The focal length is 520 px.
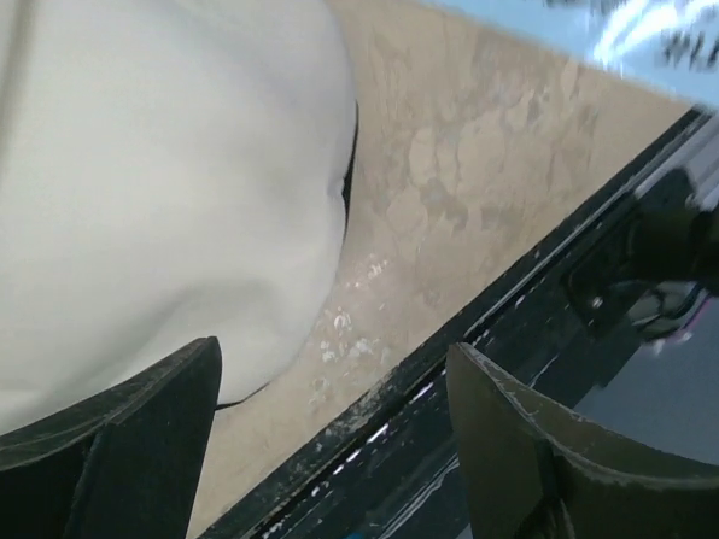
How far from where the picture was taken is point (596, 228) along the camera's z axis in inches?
18.31

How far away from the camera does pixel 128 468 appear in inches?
3.50

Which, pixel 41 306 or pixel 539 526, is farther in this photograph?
pixel 41 306

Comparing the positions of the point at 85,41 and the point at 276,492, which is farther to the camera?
the point at 276,492

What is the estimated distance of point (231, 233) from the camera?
0.845 ft

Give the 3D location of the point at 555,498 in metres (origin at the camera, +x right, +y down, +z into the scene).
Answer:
(0.026, 0.031, 0.070)

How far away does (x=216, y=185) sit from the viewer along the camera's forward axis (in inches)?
10.22

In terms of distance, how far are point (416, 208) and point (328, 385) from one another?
0.141 meters

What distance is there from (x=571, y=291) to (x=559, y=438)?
39.5cm

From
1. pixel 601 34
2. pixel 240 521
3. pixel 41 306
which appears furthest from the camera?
pixel 240 521

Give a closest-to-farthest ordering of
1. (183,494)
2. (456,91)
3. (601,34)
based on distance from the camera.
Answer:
(183,494) → (601,34) → (456,91)

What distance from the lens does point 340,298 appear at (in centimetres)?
35.6

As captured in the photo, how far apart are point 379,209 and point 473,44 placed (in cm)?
15.7

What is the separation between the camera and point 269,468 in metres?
0.335

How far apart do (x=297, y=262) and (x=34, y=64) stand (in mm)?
150

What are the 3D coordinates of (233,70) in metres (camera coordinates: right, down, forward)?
(-0.066, -0.104, 0.269)

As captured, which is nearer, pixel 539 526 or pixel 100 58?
pixel 539 526

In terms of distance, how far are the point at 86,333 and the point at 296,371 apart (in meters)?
0.135

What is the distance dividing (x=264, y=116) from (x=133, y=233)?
0.088 m

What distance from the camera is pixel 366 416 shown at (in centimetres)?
36.6

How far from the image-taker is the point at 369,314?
366 millimetres

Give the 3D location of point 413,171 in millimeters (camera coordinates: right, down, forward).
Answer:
(39, -71, 381)

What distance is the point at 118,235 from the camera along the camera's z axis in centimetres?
24.9
